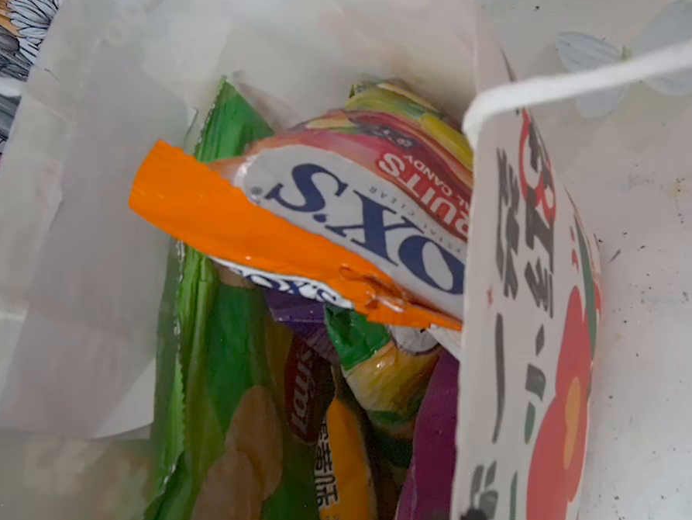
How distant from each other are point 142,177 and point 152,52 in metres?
0.100

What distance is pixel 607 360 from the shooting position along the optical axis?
302mm

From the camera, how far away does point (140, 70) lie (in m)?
0.222

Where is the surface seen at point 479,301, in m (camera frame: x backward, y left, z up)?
(-0.096, -0.026, -0.008)

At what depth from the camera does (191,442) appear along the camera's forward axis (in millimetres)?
201

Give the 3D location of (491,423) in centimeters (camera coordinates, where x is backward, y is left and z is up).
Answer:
(-9.9, -2.9, -3.0)

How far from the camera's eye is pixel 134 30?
216 millimetres

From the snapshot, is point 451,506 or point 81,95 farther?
point 81,95

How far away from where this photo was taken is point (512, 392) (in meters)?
0.112

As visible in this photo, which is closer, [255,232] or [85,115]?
[255,232]

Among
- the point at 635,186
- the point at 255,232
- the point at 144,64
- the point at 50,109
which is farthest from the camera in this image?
the point at 635,186

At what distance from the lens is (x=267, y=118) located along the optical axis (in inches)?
9.80

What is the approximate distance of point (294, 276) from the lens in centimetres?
14.6

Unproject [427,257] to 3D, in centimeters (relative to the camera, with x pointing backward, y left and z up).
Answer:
(-14.8, -2.4, 0.0)

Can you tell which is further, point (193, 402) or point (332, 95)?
point (332, 95)

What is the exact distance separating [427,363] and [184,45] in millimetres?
155

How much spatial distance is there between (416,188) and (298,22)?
92 millimetres

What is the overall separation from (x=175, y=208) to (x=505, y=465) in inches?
3.90

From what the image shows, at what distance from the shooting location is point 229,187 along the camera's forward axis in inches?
5.72

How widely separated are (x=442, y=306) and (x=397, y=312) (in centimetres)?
1.3

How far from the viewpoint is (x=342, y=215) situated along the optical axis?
14.7cm

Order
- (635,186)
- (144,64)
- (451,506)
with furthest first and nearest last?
1. (635,186)
2. (144,64)
3. (451,506)

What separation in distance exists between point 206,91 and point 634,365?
0.273 metres
